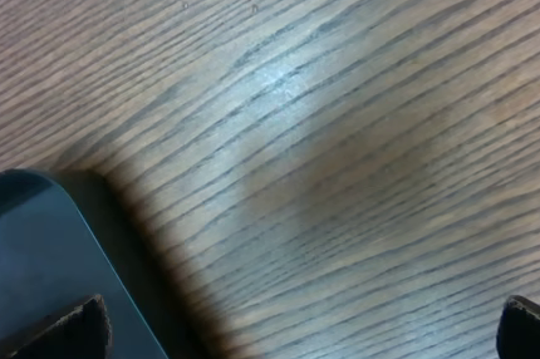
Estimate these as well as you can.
Am I, at my fingertips, closer than 0.5m to the wet black tray at [30, 245]?
A) Yes
B) No
Answer: A) Yes
